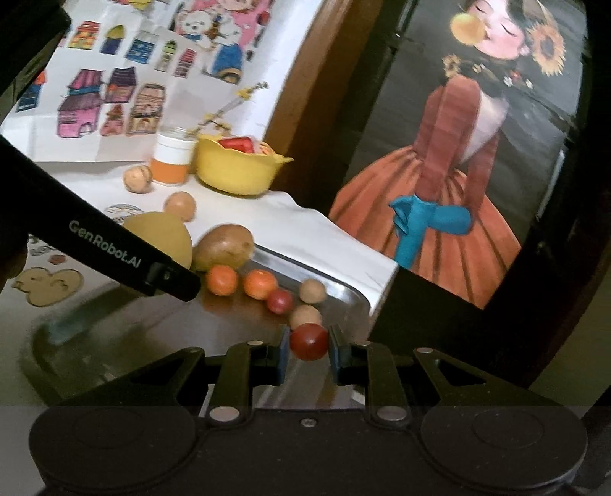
Query: How far away from the viewer does the small red tomato at (309, 340) sit? [millimetres]
Result: 136 mm.
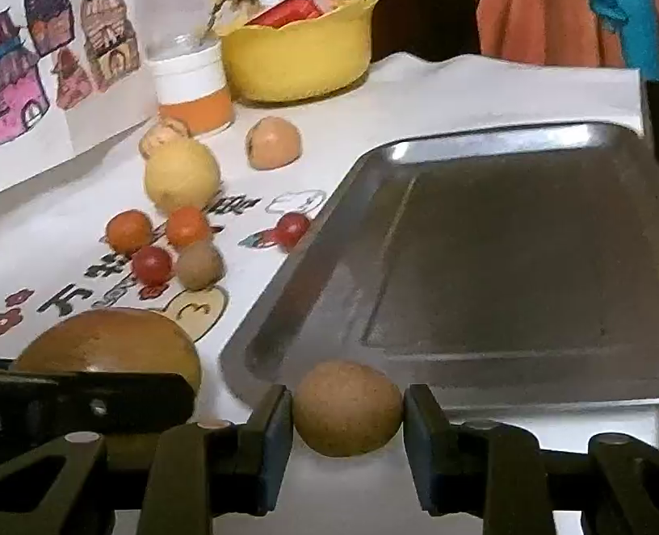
Query: How far away from the viewer does the empty tray at (503, 264) sit? [millimetres]
Result: 296 mm.
